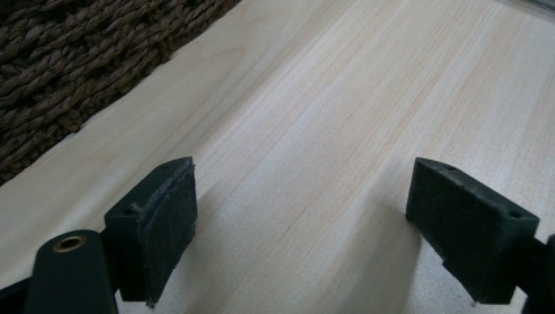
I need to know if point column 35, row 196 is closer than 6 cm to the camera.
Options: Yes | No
No
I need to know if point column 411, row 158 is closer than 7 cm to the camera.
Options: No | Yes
No
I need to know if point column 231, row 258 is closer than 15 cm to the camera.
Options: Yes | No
Yes
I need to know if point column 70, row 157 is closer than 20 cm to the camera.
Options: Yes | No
Yes
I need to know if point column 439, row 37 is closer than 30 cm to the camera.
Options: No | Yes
Yes
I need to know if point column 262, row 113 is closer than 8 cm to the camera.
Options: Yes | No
No
